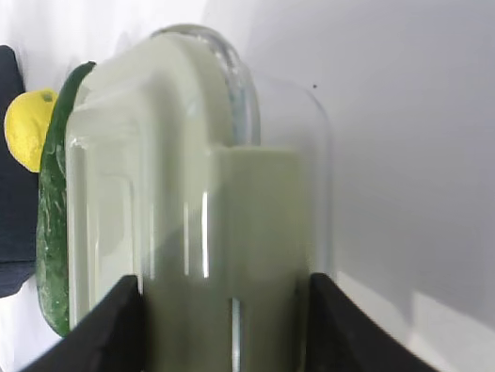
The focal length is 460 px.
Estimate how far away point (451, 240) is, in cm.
11.6
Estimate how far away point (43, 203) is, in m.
0.28
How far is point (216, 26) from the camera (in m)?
0.19
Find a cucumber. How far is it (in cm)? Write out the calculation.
Location: (52, 240)
Endpoints: (47, 322), (71, 72)
Apparent span = √((71 − 47)² + (322 − 72)²) = 251 px
True span ≈ 15.4 cm
Depth = focal length × true span ÷ apparent span = 460 × 15.4 ÷ 251 = 28.2 cm
